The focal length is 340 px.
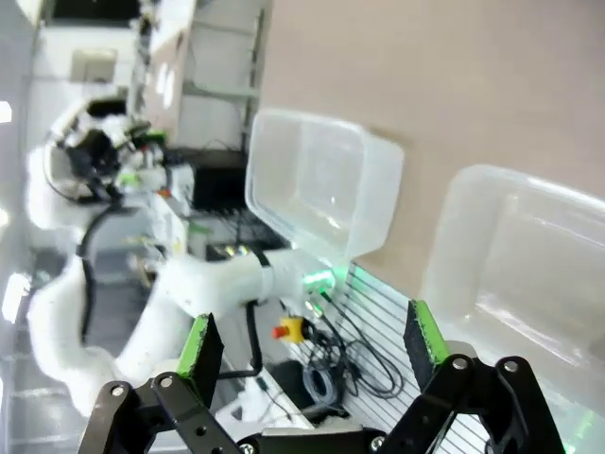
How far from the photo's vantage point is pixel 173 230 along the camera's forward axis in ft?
6.05

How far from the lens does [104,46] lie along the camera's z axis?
162.55 inches

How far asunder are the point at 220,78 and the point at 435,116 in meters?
2.44

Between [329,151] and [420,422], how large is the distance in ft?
1.96

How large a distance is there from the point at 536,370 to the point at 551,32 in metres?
0.41

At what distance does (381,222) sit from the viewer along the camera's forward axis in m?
0.51

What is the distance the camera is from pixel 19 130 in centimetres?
374.5

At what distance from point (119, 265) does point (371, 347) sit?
4971mm

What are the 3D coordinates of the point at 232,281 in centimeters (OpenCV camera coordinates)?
(-15.2, 10.2, 72.3)

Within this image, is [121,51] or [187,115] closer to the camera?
[187,115]

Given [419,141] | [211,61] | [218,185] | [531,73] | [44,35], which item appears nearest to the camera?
[531,73]

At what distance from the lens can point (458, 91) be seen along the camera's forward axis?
0.40 metres

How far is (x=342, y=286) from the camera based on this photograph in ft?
2.74

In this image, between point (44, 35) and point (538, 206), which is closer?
point (538, 206)

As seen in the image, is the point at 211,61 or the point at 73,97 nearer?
the point at 211,61

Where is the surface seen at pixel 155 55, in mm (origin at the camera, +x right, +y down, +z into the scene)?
(-1097, -1325, 2152)

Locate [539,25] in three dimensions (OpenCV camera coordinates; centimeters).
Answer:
(28.3, -25.0, 28.5)

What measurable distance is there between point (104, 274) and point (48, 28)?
4011 mm

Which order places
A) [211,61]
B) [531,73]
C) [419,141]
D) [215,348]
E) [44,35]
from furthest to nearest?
[44,35]
[211,61]
[419,141]
[531,73]
[215,348]

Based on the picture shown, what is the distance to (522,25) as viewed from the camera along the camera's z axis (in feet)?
1.00

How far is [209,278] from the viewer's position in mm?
698

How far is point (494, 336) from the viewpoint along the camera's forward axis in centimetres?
38.4

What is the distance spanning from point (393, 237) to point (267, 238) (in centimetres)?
206.2
